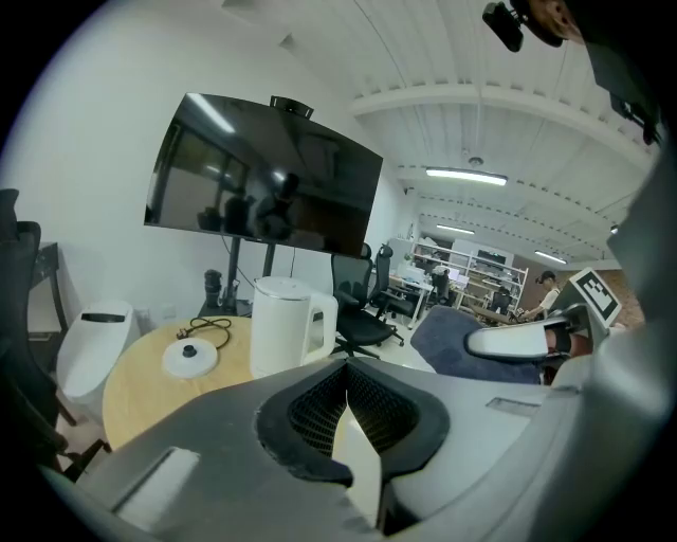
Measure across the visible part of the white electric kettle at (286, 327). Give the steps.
Physical size ≈ 17.7 cm
Opposite edges: (252, 326), (335, 330)
Size in the image = √((335 - 252)² + (330 - 326)²) = 83 px
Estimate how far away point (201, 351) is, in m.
0.309
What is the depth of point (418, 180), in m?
3.021
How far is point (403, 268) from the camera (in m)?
2.696
